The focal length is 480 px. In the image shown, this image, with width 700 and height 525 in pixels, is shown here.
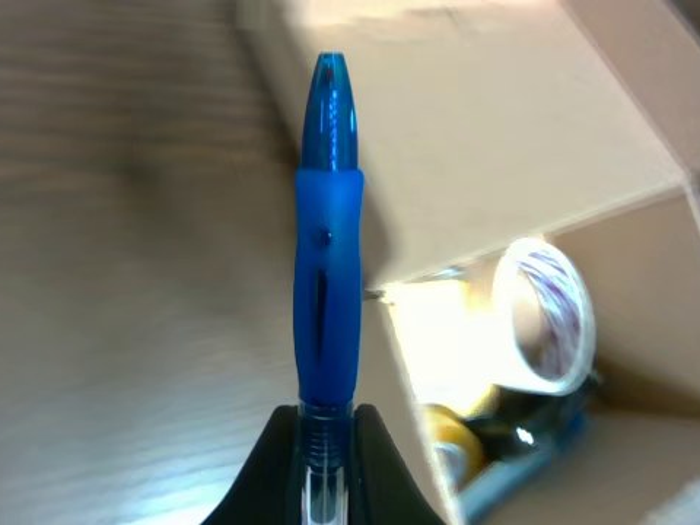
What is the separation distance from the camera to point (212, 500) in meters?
0.235

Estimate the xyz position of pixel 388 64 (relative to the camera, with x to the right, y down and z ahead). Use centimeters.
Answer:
(1.7, -8.8, 21.1)

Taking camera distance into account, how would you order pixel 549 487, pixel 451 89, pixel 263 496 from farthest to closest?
pixel 549 487 > pixel 451 89 > pixel 263 496

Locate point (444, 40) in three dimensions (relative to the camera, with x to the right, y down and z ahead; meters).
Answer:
(0.045, -0.107, 0.230)

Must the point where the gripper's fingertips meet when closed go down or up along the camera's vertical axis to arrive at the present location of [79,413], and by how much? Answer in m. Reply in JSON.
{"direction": "down", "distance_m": 0.038}

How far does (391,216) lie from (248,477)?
135 millimetres

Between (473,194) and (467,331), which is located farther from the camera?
(467,331)

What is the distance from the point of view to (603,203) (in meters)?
0.227

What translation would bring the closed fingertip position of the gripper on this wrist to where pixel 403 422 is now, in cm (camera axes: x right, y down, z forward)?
(2.8, 3.0, 9.7)

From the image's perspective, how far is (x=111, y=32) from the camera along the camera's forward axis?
0.244 meters

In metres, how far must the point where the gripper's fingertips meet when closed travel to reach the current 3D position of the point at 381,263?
0.099

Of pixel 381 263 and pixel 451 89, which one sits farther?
pixel 451 89

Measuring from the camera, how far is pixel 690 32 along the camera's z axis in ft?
1.443

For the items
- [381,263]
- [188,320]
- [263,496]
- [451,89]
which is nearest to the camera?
[263,496]

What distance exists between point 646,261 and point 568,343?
67mm

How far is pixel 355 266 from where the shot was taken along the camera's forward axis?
0.078 m

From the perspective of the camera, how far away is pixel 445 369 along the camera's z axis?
0.876ft

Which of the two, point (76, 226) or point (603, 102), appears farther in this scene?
point (603, 102)

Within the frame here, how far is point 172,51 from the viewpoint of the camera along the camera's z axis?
25.5 cm

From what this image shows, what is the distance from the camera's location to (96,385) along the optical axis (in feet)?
0.724

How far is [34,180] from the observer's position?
0.724 feet

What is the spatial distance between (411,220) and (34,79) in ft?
0.658

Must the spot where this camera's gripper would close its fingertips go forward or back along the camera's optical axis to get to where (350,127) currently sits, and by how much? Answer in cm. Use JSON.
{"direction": "back", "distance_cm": 1.9}

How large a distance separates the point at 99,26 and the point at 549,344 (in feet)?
1.064

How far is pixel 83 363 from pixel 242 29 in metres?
0.204

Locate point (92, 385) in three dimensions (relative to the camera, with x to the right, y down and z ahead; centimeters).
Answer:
(-12.4, 5.9, 22.0)

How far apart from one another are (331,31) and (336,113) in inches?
6.24
